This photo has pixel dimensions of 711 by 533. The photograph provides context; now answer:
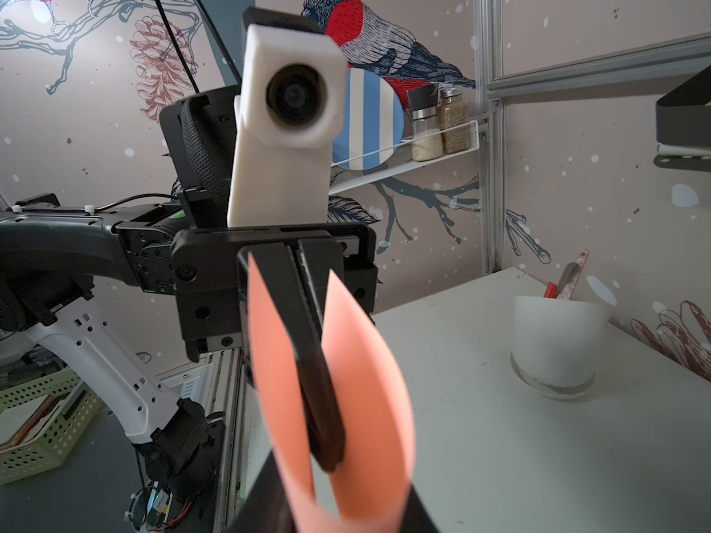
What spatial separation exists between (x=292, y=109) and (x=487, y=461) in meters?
0.496

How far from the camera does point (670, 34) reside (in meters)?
0.422

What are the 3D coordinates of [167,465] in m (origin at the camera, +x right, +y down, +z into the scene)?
(-0.268, 0.264, 0.405)

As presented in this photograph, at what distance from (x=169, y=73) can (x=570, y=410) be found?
864mm

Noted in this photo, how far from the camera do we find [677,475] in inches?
15.53

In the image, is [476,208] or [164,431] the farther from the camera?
[476,208]

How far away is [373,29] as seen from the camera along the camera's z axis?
0.604 metres

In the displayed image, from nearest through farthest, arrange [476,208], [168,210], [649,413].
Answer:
[168,210] → [649,413] → [476,208]

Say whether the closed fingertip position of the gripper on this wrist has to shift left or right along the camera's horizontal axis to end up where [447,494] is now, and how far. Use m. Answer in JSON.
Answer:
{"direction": "right", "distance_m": 0.028}

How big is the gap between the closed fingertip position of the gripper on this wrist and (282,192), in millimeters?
95

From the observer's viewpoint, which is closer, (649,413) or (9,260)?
(9,260)

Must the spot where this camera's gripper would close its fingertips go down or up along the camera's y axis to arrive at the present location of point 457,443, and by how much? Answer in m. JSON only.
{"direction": "down", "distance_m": 0.197}

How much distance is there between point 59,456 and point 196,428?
1.238 ft

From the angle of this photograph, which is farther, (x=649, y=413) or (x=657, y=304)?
(x=657, y=304)

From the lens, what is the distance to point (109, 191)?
564mm

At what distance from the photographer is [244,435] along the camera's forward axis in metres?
0.547

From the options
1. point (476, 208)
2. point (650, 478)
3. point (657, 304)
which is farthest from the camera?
point (476, 208)

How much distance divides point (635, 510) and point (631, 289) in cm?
34.5

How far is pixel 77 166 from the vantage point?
534 mm

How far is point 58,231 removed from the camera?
9.49 inches

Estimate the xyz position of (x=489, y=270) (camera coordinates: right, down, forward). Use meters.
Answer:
(0.373, 0.011, 0.887)

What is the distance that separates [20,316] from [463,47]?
852mm

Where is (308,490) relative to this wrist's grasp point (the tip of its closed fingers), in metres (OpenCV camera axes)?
(-0.002, -0.007, -0.035)

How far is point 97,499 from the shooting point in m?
0.478

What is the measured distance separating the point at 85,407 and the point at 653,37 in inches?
46.34

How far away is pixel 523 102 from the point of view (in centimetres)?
65.5

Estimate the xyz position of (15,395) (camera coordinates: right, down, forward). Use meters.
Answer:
(-0.850, 0.302, 0.677)
